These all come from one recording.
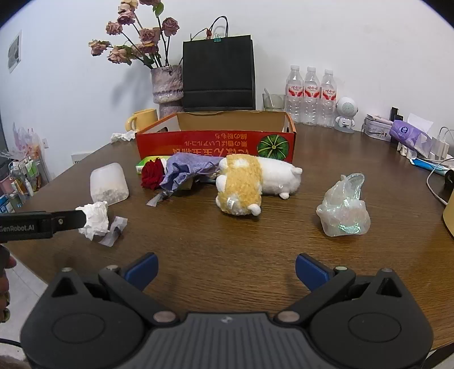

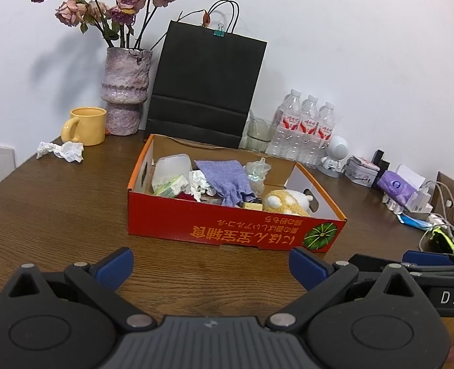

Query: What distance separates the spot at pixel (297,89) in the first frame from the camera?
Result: 64.4 centimetres
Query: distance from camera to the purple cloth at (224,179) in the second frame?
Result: 44.7 centimetres
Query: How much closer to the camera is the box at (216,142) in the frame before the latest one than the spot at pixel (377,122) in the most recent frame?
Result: 39.2 centimetres
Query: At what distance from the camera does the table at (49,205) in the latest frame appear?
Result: 31.0 centimetres
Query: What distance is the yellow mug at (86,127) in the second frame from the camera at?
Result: 49.6 centimetres
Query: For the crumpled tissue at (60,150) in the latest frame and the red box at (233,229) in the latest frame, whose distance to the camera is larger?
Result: the crumpled tissue
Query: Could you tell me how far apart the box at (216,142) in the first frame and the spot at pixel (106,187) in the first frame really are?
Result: 21.4 centimetres
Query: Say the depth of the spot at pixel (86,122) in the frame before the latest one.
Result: 99.6 centimetres
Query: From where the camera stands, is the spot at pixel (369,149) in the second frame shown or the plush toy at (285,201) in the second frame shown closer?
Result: the plush toy at (285,201) in the second frame shown
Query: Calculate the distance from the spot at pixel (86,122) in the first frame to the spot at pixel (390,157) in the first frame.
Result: 147.5 centimetres
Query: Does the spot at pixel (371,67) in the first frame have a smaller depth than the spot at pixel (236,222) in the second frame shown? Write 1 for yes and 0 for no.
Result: 0
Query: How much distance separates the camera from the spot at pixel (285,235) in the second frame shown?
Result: 35.0 centimetres
